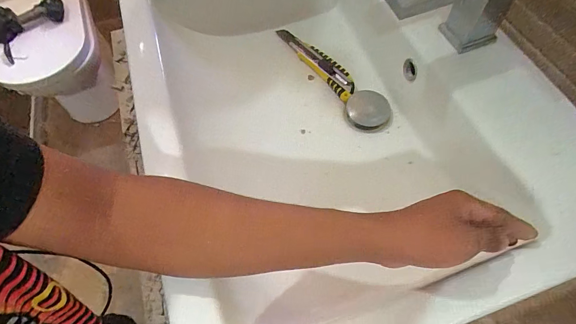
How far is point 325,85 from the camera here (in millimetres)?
521

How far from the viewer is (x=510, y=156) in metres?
0.409

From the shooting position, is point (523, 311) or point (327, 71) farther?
point (327, 71)

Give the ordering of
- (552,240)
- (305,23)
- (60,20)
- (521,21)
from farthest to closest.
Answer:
(60,20), (305,23), (521,21), (552,240)

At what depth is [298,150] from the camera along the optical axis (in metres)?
0.466

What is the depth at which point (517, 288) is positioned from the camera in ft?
0.894

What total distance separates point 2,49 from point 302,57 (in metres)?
1.488

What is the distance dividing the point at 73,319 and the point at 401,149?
419 millimetres

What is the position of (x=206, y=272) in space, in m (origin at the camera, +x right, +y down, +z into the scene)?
(-0.068, 0.092, 0.269)

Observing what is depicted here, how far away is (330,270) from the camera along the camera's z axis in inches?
14.24

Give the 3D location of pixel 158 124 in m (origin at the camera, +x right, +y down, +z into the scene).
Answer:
(-0.149, -0.043, 0.370)

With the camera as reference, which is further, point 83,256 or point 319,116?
point 319,116

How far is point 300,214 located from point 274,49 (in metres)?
0.360

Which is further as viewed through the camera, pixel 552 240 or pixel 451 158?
pixel 451 158

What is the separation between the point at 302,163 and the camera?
45.6 centimetres

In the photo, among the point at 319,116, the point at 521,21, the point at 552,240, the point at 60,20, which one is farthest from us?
the point at 60,20

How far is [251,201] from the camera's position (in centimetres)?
27.5

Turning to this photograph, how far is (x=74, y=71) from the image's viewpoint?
149.7 cm

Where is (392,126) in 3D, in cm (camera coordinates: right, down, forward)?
(15.6, -5.3, 48.2)

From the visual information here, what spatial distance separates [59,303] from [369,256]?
0.834 feet

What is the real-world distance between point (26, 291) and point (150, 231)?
9.5 centimetres

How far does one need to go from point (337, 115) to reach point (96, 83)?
4.782 feet

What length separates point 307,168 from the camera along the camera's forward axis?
0.461 meters
